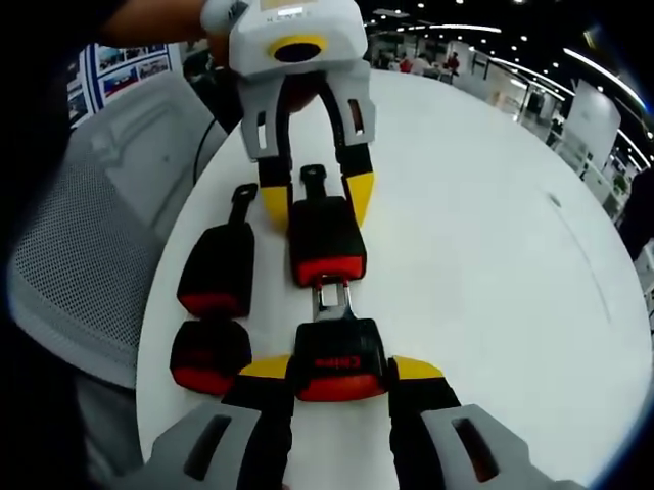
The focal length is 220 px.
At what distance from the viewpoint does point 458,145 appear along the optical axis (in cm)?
32.6

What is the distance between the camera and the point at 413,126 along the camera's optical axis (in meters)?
0.366

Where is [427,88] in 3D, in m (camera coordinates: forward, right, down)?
(0.756, 0.462, -0.804)

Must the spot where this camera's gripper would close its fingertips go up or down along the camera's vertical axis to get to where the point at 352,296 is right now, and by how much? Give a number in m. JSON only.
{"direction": "up", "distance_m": 0.030}

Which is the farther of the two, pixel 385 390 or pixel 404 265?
pixel 404 265

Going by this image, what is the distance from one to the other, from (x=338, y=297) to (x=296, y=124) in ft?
1.187

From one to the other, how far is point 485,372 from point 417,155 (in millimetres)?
291

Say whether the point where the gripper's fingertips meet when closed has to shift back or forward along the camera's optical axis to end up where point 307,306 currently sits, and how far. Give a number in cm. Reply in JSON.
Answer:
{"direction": "forward", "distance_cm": 2.6}

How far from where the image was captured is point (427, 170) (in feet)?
0.850

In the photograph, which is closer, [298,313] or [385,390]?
[385,390]

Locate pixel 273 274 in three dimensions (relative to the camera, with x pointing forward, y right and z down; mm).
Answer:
(168, -48, 17)

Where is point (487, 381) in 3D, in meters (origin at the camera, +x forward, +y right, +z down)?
(0.109, 0.115, 0.096)

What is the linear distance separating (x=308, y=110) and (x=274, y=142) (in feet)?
1.224

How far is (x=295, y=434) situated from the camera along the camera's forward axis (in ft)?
0.321

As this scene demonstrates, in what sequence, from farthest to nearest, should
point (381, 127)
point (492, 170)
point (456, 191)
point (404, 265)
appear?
1. point (381, 127)
2. point (492, 170)
3. point (456, 191)
4. point (404, 265)

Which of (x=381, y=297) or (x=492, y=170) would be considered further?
(x=492, y=170)

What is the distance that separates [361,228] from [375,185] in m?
0.071

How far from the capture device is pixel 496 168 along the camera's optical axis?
28.6cm

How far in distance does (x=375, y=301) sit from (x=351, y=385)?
0.228 ft

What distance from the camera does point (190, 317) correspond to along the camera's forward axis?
0.467 feet

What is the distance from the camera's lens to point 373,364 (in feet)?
0.332

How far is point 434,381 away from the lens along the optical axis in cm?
7.2

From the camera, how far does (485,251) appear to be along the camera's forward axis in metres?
0.179

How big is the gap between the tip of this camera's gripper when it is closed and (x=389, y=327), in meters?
0.040

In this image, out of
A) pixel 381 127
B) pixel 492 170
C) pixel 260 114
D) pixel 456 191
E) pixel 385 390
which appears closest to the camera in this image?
pixel 385 390

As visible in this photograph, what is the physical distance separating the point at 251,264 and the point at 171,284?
0.303 ft

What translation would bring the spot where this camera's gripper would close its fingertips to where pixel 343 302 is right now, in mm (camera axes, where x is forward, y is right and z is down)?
(21, 3, -27)
